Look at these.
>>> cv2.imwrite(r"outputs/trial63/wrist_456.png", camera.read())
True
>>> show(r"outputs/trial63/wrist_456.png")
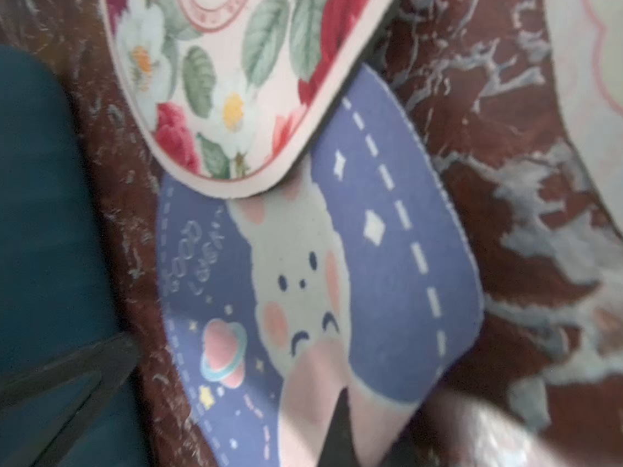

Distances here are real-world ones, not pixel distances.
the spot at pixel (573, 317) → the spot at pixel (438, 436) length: 2.0 inches
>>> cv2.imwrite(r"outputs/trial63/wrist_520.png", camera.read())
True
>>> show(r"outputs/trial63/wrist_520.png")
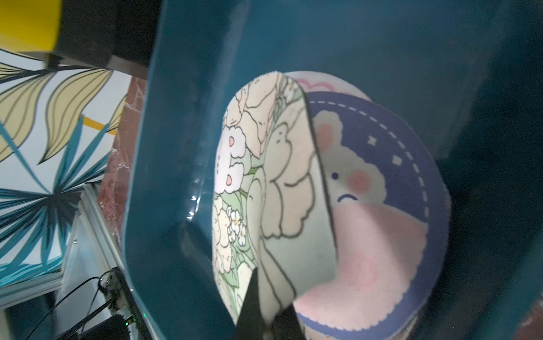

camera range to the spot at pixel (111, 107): 15.3 inches
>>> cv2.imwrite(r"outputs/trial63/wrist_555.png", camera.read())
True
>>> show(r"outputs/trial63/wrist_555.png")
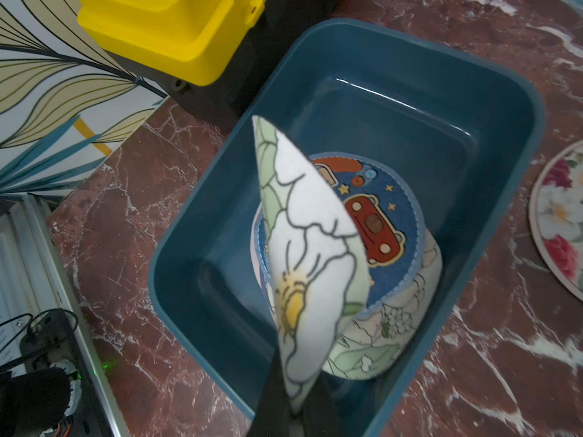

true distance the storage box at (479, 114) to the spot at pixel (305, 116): 7.5 inches
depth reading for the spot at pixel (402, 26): 13.0 inches
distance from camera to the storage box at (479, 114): 9.7 inches
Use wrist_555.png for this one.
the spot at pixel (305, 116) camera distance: 12.7 inches
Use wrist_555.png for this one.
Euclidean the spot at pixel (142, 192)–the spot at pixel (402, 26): 16.9 inches
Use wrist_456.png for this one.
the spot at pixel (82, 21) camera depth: 8.1 inches
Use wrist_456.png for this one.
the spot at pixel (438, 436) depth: 4.2 inches
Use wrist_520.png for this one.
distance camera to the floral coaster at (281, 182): 2.6 inches
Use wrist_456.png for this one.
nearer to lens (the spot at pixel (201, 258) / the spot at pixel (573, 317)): the spot at pixel (573, 317)
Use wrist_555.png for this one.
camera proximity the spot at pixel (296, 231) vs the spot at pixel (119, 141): the spot at pixel (296, 231)
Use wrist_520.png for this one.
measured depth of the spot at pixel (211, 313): 7.6 inches
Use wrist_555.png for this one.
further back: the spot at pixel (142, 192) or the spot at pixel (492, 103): the spot at pixel (142, 192)
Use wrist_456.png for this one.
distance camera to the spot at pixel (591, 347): 3.0 inches
